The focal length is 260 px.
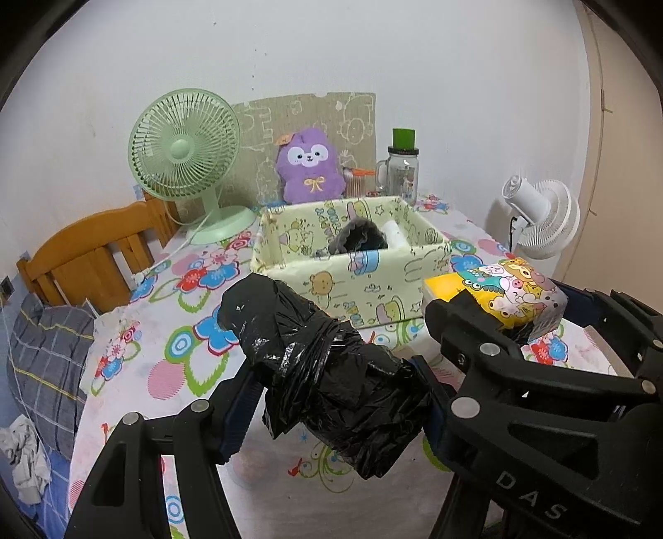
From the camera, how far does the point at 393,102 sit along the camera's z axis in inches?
20.51

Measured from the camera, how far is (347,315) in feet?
0.84

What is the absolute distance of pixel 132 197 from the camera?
20.42 inches

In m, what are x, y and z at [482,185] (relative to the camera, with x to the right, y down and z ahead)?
(0.498, -0.353, 0.703)

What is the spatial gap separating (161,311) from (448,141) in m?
0.81

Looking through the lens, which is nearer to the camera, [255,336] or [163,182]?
[255,336]

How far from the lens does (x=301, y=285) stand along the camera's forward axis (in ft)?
0.72

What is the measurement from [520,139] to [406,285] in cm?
86.6

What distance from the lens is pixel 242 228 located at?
0.51 m

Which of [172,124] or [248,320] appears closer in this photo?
[248,320]

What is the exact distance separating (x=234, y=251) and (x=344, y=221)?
0.22 meters

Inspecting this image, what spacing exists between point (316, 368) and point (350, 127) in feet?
2.11

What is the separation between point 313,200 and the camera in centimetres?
51.8

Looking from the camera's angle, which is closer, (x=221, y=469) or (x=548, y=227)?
(x=221, y=469)

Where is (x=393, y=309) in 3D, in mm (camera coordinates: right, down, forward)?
(62, 21, 266)

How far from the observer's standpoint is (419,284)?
0.25 metres

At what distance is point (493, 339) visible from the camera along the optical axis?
75mm
